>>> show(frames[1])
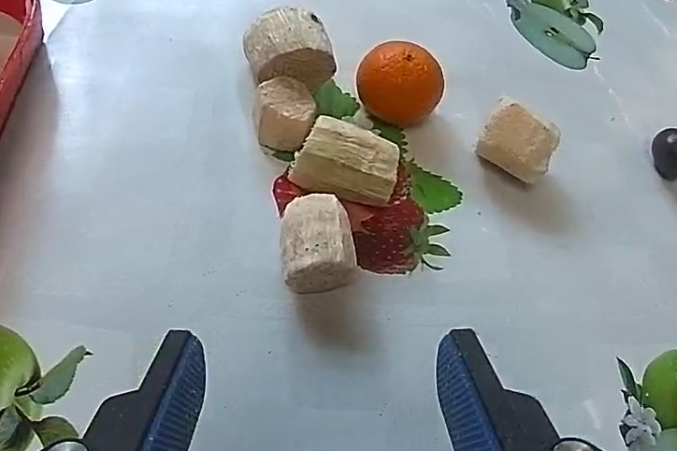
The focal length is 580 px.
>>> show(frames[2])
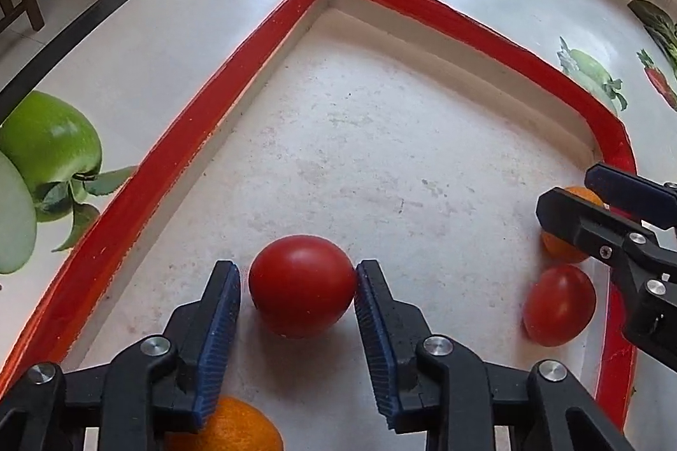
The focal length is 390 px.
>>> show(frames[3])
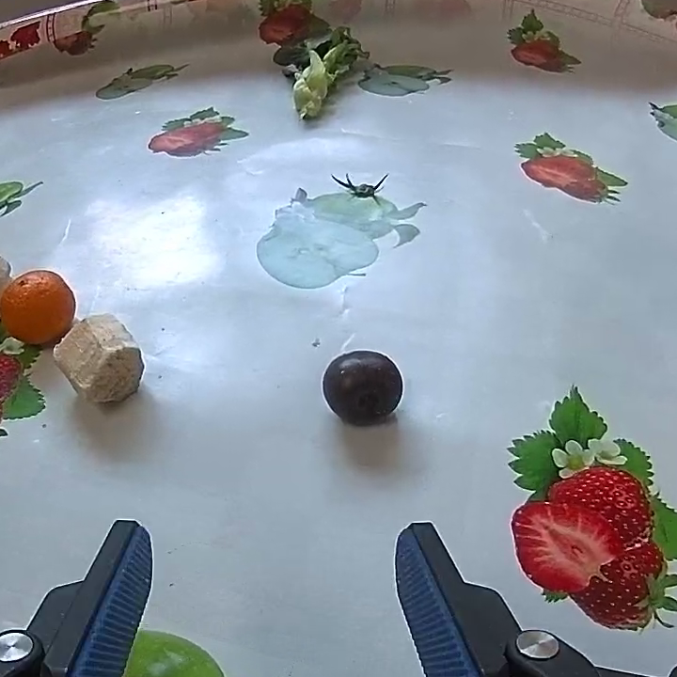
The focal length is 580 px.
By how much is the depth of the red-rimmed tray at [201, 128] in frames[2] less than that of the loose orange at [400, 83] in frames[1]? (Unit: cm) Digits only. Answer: 8.6
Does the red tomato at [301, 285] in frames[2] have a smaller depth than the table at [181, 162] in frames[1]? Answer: Yes.
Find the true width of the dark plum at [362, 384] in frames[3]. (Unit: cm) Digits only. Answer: 2.9
